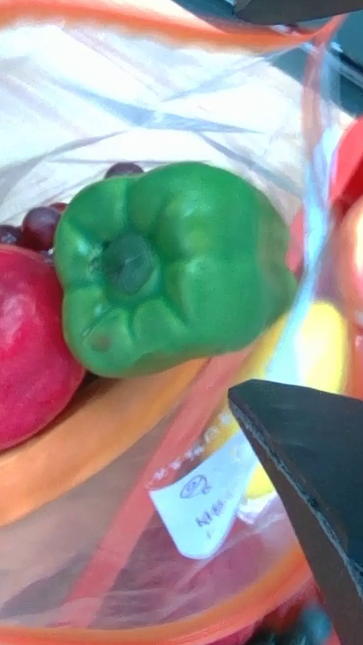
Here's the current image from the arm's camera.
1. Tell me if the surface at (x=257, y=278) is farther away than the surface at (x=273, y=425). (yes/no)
Yes.
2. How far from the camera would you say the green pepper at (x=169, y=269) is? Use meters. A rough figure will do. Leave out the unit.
0.20
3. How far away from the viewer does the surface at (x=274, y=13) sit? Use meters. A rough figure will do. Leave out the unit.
0.13
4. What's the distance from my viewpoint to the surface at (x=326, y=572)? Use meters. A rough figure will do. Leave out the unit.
0.10
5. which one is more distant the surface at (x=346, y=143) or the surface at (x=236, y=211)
surface at (x=346, y=143)
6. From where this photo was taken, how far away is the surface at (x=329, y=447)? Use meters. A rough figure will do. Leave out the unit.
0.12
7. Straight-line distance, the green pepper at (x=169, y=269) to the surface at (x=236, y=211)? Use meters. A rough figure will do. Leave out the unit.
0.03
